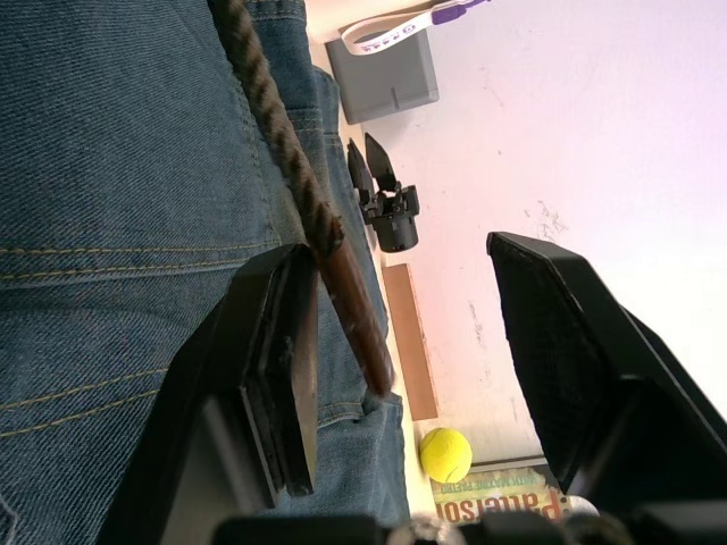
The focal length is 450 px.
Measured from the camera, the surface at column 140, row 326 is 13.2 cm away.
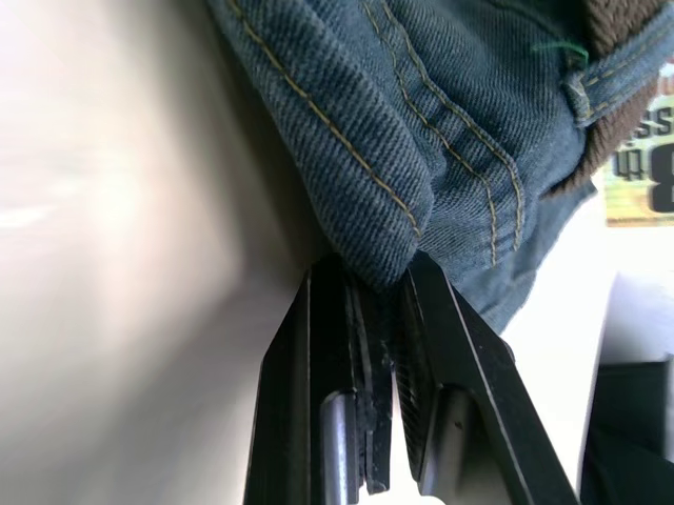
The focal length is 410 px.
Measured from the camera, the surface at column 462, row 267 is 11.4 cm away.
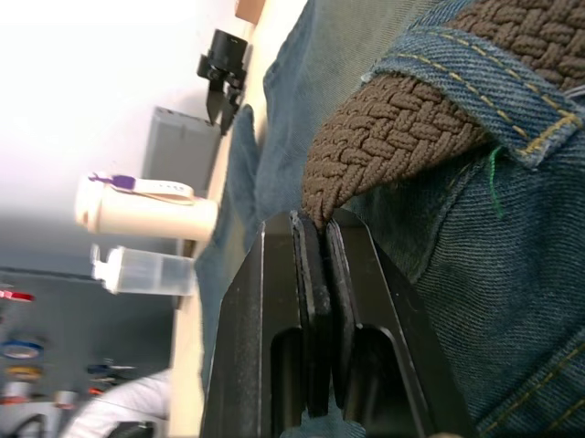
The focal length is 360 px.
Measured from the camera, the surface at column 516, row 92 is 6.6 cm away.
